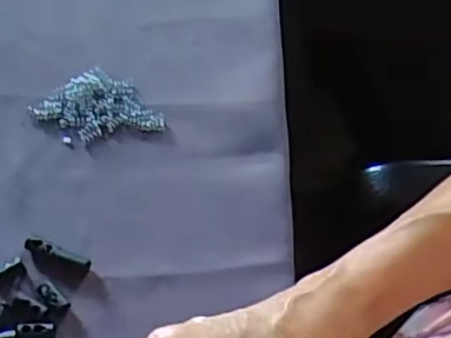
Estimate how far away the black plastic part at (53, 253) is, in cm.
36.2
